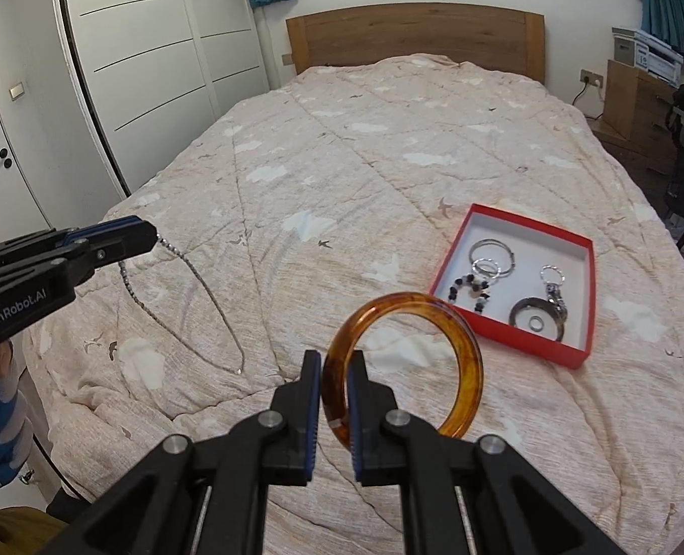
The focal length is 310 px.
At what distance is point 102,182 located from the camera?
38.26 inches

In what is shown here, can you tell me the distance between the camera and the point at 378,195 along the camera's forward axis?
1.794ft

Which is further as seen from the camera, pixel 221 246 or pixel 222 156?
pixel 222 156

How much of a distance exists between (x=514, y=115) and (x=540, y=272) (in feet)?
2.63

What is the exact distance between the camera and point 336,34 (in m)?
1.47

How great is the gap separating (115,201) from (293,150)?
887 mm

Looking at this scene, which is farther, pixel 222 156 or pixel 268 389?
pixel 222 156

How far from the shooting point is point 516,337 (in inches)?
11.51

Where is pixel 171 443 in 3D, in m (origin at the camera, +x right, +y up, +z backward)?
(-0.044, -0.043, -0.063)

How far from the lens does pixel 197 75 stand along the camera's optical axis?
1260 mm

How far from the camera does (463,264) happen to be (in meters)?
0.41

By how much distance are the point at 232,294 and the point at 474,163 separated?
1.870 ft

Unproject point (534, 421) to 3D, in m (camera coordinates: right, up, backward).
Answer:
(0.190, -0.141, -0.236)

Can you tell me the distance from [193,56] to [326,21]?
0.84 metres

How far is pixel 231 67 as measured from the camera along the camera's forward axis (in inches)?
58.29

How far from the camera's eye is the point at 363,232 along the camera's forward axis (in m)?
0.47

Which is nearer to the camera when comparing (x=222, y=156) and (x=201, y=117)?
(x=222, y=156)
